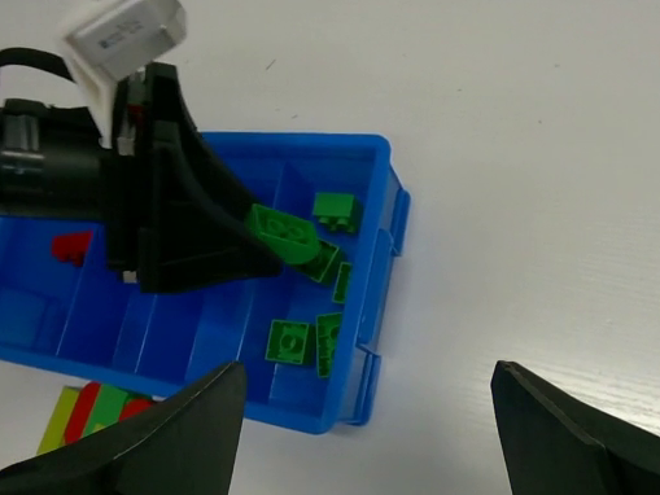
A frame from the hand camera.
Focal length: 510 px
How much do the fingers need to go left or right to get in line with the blue tray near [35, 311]? Roughly is fine.
=> Left: 31 centimetres
